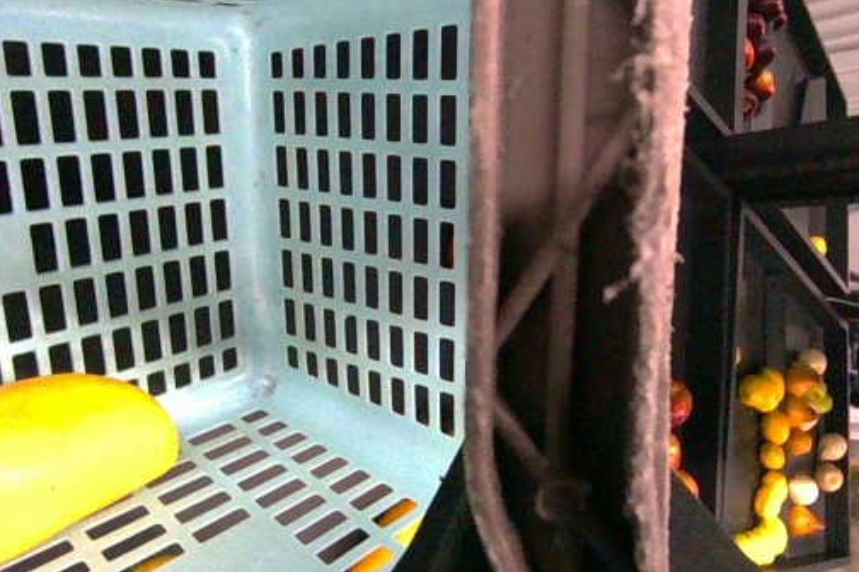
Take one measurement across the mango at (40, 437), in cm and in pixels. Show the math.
Actual span ≈ 6.0 cm
Endpoints: (25, 379), (63, 528)
Apparent span = sqrt((63 - 25)^2 + (528 - 379)^2) = 154 px
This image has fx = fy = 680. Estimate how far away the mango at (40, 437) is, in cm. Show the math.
Distance from the camera = focal length * actual span / apparent span = 680 * 6.0 / 154 = 26.5 cm
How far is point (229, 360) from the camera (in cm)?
36.6
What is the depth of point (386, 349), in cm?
32.4
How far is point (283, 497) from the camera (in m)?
0.30
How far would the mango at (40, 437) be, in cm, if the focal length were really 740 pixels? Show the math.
Distance from the camera = focal length * actual span / apparent span = 740 * 6.0 / 154 = 28.8 cm
